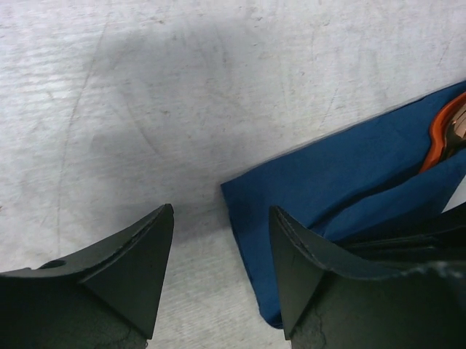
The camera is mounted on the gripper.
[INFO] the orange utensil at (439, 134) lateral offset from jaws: right by 14.6 cm
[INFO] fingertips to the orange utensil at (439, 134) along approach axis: 6.6 cm
